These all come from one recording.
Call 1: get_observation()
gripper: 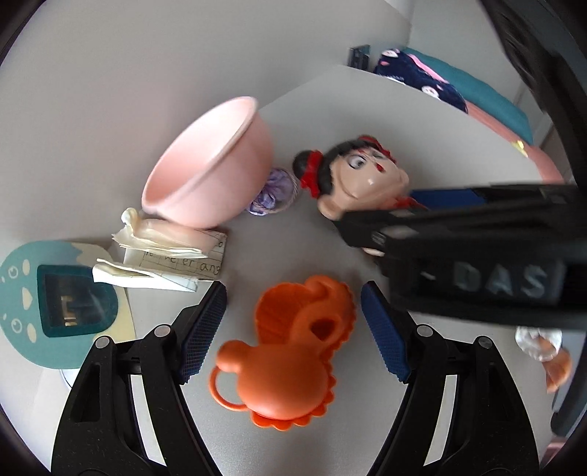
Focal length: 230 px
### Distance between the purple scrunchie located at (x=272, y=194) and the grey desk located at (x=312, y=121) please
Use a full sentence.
A straight line from the purple scrunchie located at (x=272, y=194) to the grey desk located at (x=312, y=121) would be 12.7 cm long.

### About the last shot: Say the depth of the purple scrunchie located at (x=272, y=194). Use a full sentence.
The purple scrunchie located at (x=272, y=194) appears at a camera distance of 15.6 cm.

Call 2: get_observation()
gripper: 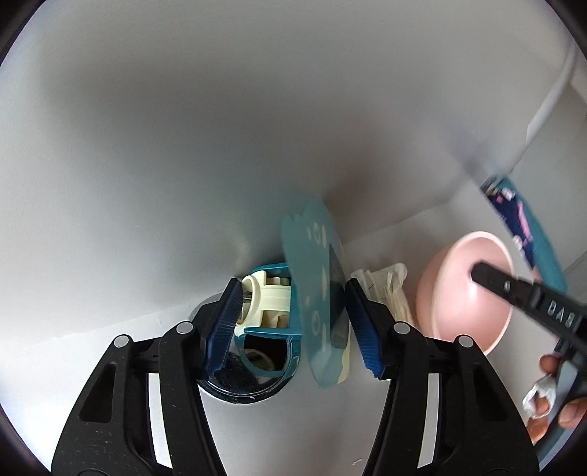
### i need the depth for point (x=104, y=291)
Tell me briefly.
Point (x=104, y=291) lies at roughly 7.5 cm from the camera.

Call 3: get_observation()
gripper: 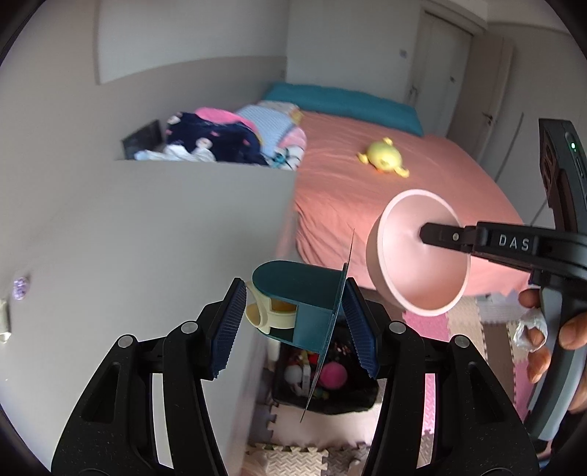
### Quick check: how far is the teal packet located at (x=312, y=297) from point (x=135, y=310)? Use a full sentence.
In the real scene, the teal packet located at (x=312, y=297) and point (x=135, y=310) are separated by 21.5 cm, point to point.

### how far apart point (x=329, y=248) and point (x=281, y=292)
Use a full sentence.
Measured in 3D, the distance from point (x=329, y=248) to point (x=281, y=292) is 81.4 cm.

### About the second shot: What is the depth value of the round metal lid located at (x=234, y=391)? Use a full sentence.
The distance from the camera to the round metal lid located at (x=234, y=391) is 9.0 cm.

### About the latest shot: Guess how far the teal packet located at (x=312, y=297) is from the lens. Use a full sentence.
The teal packet located at (x=312, y=297) is at a depth of 9.6 cm.

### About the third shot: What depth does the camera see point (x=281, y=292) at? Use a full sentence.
Judging by eye, point (x=281, y=292) is 9.8 cm from the camera.

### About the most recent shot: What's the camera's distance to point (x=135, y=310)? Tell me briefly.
Point (x=135, y=310) lies at roughly 19.3 cm from the camera.

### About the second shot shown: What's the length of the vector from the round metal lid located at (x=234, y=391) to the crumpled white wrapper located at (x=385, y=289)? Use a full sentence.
Between the round metal lid located at (x=234, y=391) and the crumpled white wrapper located at (x=385, y=289), the distance is 11.5 cm.

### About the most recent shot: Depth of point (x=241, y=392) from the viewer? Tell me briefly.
Along the camera's viewing axis, point (x=241, y=392) is 15.6 cm out.

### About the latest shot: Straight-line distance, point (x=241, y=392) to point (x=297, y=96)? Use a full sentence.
The direct distance between point (x=241, y=392) and point (x=297, y=96) works out to 193.1 cm.

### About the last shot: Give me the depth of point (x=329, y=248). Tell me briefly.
The depth of point (x=329, y=248) is 89.9 cm.

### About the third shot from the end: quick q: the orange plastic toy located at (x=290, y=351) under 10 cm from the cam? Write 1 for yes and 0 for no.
1

